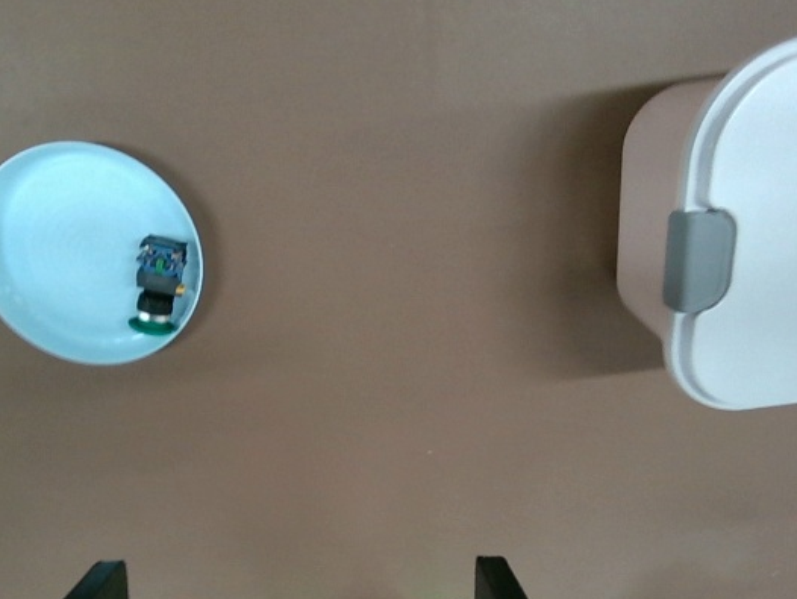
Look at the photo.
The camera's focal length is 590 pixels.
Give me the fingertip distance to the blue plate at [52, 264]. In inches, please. Approx. 16.8 inches
